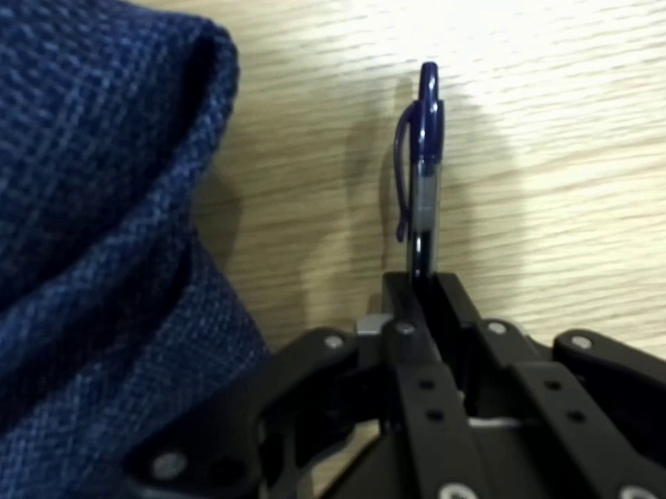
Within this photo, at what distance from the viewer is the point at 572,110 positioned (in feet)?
0.566

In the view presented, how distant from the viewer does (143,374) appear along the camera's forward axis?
0.432ft

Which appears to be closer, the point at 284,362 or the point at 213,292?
the point at 284,362

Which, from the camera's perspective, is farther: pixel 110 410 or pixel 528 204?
pixel 528 204

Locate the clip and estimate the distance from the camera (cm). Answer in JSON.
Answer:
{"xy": [397, 165], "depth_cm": 16.9}

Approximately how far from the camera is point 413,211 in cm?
15.5

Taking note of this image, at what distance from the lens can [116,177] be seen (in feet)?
0.335

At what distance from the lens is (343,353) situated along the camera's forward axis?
0.116 metres

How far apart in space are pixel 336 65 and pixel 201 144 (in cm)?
7.2

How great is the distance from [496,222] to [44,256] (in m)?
0.141

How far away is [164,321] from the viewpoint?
0.442 feet

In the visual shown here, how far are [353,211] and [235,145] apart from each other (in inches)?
1.79

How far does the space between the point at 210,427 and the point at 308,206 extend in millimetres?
97

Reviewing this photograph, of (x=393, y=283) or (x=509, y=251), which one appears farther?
(x=509, y=251)

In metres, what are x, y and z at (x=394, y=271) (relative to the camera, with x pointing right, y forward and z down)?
(0.022, 0.183, 0.008)

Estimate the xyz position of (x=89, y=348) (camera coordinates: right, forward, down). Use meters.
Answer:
(-0.061, 0.127, 0.025)

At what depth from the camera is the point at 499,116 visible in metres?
0.172

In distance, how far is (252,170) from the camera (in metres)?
0.171

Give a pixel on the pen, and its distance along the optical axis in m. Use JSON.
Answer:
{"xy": [427, 139], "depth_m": 0.148}
